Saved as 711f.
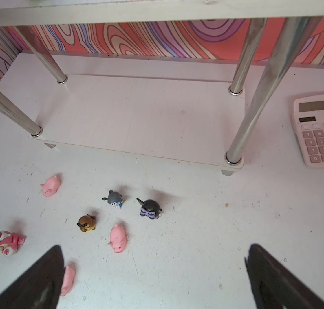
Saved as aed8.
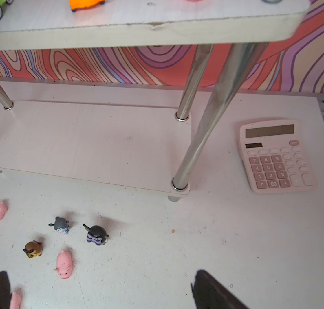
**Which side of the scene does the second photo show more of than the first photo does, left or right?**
right

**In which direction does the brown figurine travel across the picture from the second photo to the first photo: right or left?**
right

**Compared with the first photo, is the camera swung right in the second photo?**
yes

